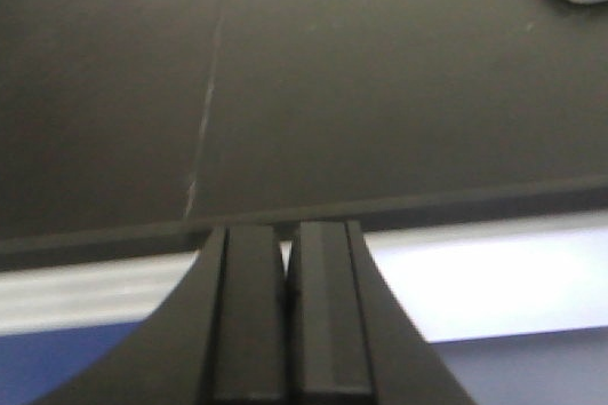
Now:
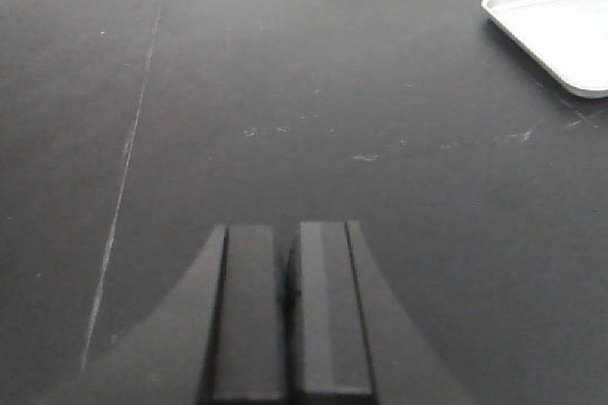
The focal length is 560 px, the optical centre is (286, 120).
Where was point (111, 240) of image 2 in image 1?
[210, 88]
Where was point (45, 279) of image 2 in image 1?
[166, 108]
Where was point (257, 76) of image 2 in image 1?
out of view
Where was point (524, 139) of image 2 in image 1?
[525, 29]
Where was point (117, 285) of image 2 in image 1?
[217, 111]
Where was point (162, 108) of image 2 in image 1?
[241, 12]
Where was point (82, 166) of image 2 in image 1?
[183, 47]
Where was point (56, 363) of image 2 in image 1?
[180, 148]
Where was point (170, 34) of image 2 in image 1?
out of view
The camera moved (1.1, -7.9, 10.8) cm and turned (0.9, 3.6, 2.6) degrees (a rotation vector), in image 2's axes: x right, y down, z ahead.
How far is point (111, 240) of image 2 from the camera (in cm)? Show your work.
Same point in image 1: (210, 88)
Lens distortion: small
Corrected for the turn = (210, 88) rotated by (-0.9, -3.6, -2.6) degrees = (173, 101)
Disparity in y = 101 - 240 = -139 px
Pixels from centre = 101 - 120 = -19 px
Depth = (focal length * move down - pixels from centre * move ahead) / disparity = (560 * (-7.9) - (-19) * 10.8) / (-139) = (-4424 - (-205.2)) / (-139) = -4218.8 / (-139) = 30.4 cm
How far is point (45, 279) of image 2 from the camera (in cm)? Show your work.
Same point in image 1: (166, 108)
Lens distortion: small
Corrected for the turn = (166, 108) rotated by (-0.9, -3.6, -2.6) degrees = (128, 123)
Disparity in y = 123 - 279 = -156 px
Pixels from centre = 123 - 120 = 3 px
Depth = (focal length * move down - pixels from centre * move ahead) / disparity = (560 * (-7.9) - 3 * 10.8) / (-156) = (-4424 - 32.4) / (-156) = -4456.4 / (-156) = 28.6 cm
